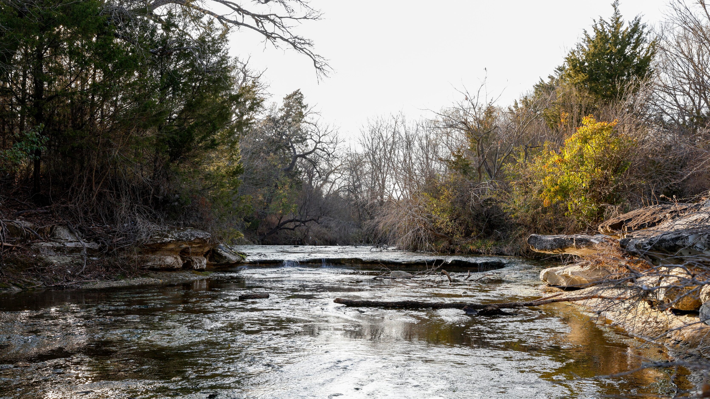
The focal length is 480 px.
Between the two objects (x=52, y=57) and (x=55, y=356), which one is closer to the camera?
(x=55, y=356)

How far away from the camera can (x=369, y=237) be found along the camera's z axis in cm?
2936

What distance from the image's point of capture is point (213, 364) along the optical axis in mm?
4535

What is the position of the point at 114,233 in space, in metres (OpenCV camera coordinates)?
(-5.72, 0.82, 11.38)

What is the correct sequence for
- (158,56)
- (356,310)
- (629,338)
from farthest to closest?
(158,56), (356,310), (629,338)

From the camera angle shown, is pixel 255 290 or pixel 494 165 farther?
pixel 494 165

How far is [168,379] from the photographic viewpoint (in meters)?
4.04

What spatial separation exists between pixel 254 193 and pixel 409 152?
996cm

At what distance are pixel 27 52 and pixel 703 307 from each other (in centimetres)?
1234

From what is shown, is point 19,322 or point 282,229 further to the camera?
point 282,229

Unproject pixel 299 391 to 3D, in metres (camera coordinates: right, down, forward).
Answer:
(-0.44, 1.53, 3.82)

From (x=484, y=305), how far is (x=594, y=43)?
2021 cm

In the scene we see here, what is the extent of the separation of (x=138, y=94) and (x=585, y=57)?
1999 cm

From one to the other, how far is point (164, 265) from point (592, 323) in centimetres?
965

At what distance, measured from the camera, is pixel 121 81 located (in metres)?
11.1

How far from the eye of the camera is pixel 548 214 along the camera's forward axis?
52.4 ft

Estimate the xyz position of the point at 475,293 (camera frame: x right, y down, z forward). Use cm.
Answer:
(241, 188, 955)

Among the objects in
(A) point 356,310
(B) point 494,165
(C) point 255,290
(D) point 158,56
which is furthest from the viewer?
(B) point 494,165

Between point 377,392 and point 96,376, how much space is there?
2.38 meters

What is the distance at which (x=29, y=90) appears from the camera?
1066 cm

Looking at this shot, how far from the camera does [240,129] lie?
1515 centimetres

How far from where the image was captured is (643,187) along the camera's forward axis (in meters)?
13.5

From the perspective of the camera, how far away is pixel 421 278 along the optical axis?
481 inches
